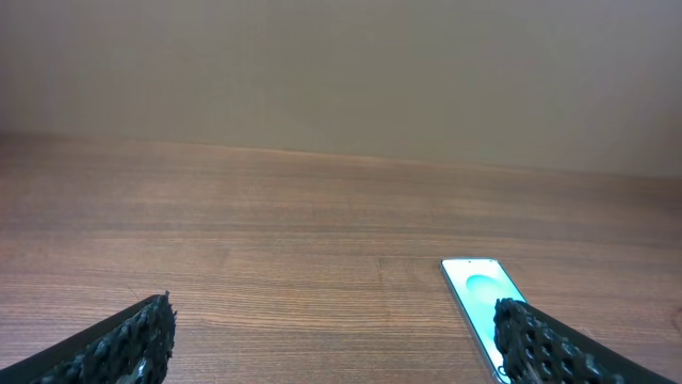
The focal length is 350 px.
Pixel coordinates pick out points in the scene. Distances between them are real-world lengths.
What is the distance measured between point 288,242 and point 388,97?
32.2cm

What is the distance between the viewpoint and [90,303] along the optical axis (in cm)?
29.7

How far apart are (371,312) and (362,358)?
0.05 metres

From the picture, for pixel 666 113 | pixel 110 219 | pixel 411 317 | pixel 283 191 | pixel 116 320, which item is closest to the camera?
pixel 116 320

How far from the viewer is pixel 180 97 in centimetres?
56.9

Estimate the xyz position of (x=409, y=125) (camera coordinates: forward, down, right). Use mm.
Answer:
(615, -120, 121)

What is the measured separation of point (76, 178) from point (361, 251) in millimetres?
405

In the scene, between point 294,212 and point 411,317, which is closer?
point 411,317

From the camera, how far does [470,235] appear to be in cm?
44.7

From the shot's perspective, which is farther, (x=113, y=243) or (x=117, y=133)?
(x=117, y=133)

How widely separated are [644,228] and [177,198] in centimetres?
67.1

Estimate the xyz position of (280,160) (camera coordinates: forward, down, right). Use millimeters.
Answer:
(586, -55, -103)

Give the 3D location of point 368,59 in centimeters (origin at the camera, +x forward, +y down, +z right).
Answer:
(55.4, -21.5, 4.2)

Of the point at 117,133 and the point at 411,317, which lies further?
the point at 117,133

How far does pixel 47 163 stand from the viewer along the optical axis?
50.1 centimetres

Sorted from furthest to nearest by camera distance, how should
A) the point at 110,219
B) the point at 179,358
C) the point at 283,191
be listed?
the point at 283,191 > the point at 110,219 > the point at 179,358

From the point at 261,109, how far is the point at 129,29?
222 millimetres

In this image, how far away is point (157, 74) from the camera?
548 millimetres

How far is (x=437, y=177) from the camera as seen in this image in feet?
1.93

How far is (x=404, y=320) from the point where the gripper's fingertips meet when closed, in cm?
24.3

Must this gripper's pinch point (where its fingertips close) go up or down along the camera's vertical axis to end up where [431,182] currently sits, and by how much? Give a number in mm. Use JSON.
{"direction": "up", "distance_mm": 50}

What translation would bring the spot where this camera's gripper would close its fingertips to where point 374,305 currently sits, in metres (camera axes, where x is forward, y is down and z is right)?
(0.233, 0.073, 0.032)

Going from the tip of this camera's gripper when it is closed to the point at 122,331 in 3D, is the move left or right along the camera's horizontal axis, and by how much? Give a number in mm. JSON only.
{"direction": "left", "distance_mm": 47}

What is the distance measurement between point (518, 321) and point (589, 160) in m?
0.74

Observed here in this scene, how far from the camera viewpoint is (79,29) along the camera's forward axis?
510 millimetres

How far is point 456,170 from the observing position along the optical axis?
62.4 centimetres

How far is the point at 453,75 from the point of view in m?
0.57
